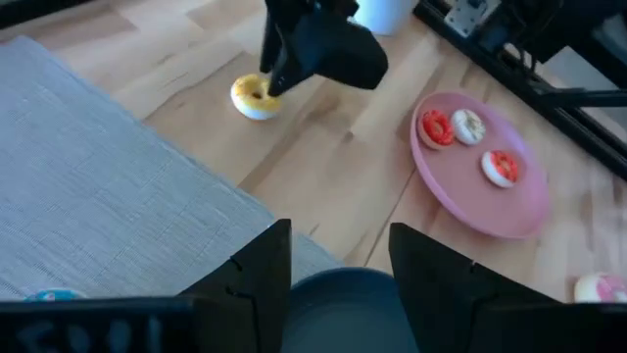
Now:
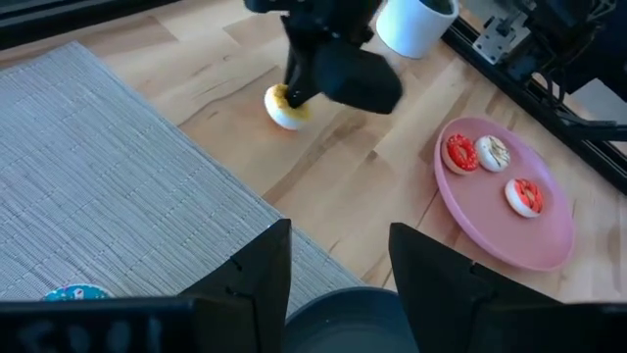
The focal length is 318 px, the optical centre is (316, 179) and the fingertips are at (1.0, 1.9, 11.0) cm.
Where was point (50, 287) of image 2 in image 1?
[20, 294]
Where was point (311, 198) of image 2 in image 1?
[288, 183]
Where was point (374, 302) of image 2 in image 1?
[361, 282]
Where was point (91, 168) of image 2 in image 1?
[54, 168]
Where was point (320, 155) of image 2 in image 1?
[295, 139]
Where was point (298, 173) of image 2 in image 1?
[273, 159]
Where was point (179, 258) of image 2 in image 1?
[156, 254]
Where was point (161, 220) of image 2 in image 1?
[133, 216]
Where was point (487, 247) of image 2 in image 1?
[466, 221]
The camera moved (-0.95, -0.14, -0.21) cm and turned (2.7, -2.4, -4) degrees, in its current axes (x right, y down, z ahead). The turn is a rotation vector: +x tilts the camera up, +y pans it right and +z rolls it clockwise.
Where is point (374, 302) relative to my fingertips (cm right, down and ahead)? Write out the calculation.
In image 1: (361, 282)
Lens distortion: small
With the camera's turn undone = (361, 282) rotated by (-2.7, 2.4, 4) degrees = (368, 303)
Disparity in x = 368 - 374 = -6 px, too small to triangulate
Estimated depth ~ 24.2 cm
Right of the camera = (x - centre x) * depth / focal length = (374 - 316) * 24.2 / 318 = 4.4 cm
Down from the camera = (y - centre y) * depth / focal length = (302 - 179) * 24.2 / 318 = 9.4 cm
Offset = (right, down, depth) - fingertips = (4.4, 9.4, 24.2) - (1.0, 1.9, 11.0) = (3.4, 7.5, 13.2) cm
Between the fingers? no
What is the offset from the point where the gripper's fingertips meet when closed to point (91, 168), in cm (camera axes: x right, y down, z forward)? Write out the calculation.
In image 1: (54, 168)
Lens distortion: small, but there's too little parallax to triangulate reliably
Estimated depth ~ 23.1 cm
Right of the camera ~ -16.5 cm
Down from the camera ~ -0.8 cm
Offset = (right, down, depth) - fingertips = (-16.5, -0.8, 23.1) - (1.0, 1.9, 11.0) = (-17.5, -2.7, 12.1) cm
Between the fingers? no
